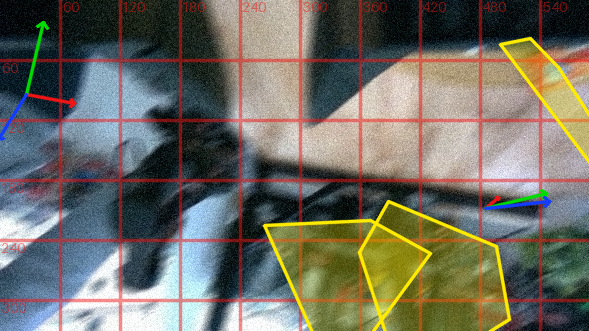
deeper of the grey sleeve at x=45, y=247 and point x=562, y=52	The grey sleeve at x=45, y=247.
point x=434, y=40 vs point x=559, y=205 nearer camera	Point x=434, y=40.
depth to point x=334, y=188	79cm.
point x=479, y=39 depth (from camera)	3cm.
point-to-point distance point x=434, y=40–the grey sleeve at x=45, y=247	54cm.
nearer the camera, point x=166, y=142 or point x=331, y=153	Point x=166, y=142.
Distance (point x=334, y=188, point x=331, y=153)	16cm.
